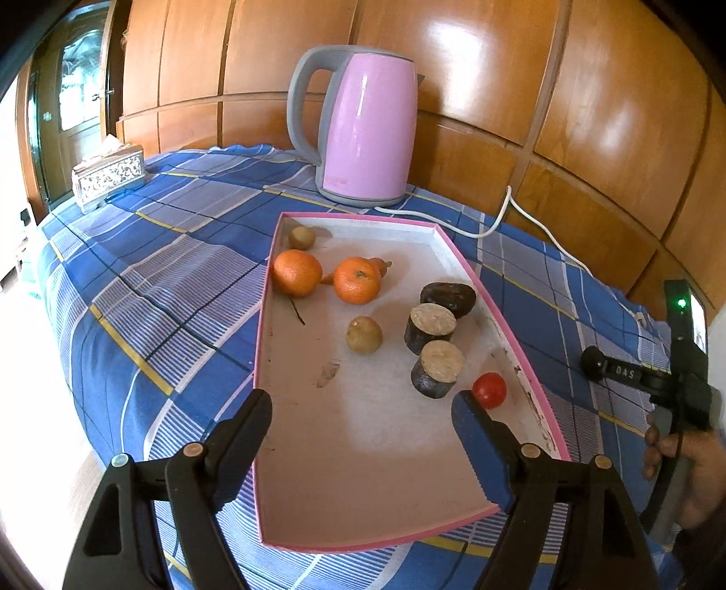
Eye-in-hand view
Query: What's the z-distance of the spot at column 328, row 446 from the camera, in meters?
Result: Its depth is about 0.148 m.
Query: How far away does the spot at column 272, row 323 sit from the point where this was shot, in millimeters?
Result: Looks like 205 mm.
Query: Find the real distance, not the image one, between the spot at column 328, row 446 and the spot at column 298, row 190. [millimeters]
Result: They're about 382 mm apart.
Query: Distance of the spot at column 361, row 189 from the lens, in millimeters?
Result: Close to 364 mm.
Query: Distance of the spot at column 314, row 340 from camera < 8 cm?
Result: no
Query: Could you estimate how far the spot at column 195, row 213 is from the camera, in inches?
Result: Somewhere near 13.0 in.
